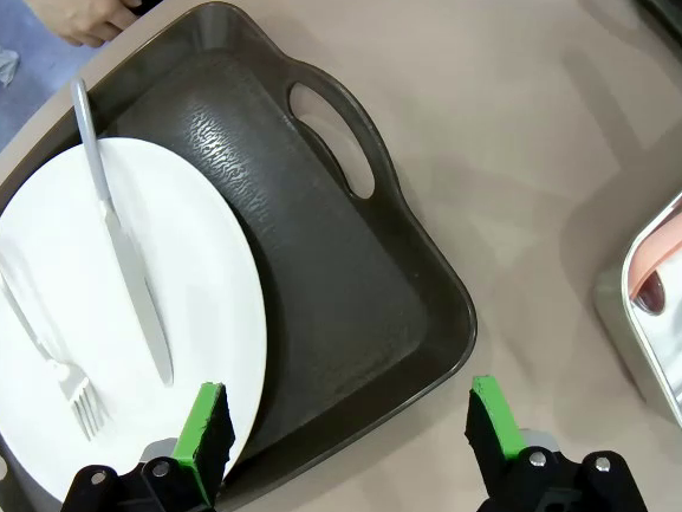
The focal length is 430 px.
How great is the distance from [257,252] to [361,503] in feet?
0.530

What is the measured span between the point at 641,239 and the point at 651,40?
0.657 ft

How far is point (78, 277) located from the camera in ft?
0.831

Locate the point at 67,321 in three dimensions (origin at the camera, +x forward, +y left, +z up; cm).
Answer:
(25.0, 18.7, -4.3)

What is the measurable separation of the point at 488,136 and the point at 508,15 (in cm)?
10.3

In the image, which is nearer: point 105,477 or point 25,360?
point 105,477

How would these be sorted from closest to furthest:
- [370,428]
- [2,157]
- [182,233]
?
1. [370,428]
2. [182,233]
3. [2,157]

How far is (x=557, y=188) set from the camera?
23.7 centimetres

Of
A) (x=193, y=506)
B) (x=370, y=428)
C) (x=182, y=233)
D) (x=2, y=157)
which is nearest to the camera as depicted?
(x=193, y=506)

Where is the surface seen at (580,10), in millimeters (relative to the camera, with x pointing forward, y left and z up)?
(251, -180, 188)

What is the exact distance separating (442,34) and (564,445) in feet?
0.896

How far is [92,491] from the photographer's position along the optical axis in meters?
0.078

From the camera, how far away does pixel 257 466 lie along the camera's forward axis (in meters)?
0.225

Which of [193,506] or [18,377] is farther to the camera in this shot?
[18,377]

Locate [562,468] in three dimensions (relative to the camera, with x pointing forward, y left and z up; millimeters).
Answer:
(89, -56, -53)

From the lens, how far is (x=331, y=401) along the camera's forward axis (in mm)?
232

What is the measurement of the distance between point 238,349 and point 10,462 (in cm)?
25.7

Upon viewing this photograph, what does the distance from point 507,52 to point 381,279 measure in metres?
0.176

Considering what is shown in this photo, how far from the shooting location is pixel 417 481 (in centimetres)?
22.2

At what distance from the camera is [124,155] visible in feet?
0.816

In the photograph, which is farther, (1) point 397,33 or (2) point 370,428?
(1) point 397,33

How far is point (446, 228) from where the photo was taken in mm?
242

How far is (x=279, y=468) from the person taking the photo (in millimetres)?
215
